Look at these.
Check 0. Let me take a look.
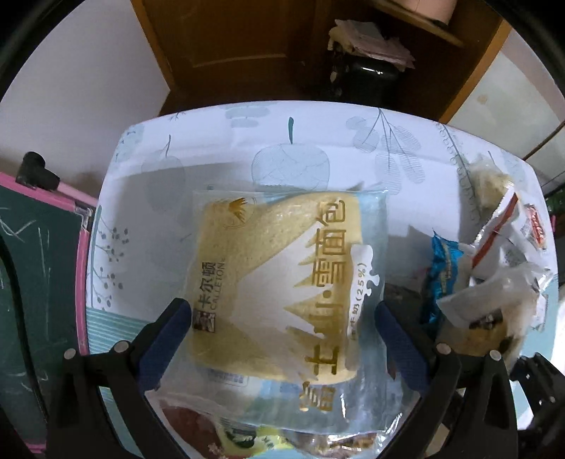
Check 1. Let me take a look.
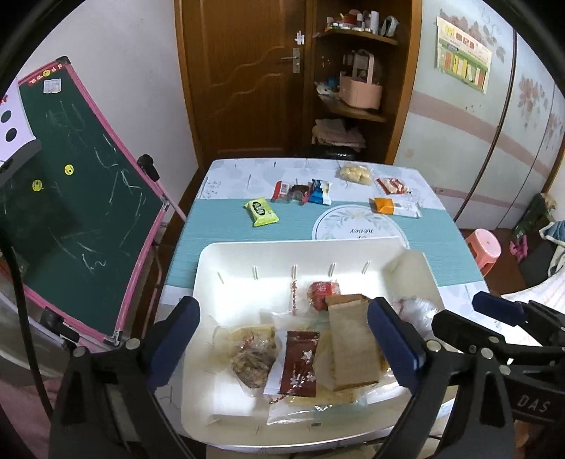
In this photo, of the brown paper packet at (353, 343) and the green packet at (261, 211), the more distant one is the green packet.
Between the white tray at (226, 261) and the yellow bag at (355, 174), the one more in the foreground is the white tray.
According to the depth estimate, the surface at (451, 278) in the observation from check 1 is 13 inches from the camera.
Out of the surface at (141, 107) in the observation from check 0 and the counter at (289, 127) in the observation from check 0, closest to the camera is the counter at (289, 127) in the observation from check 0.
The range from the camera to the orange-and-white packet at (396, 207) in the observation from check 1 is 17 inches.
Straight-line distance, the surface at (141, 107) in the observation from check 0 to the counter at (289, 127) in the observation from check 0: 42 inches.
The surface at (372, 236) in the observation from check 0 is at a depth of 5 inches.
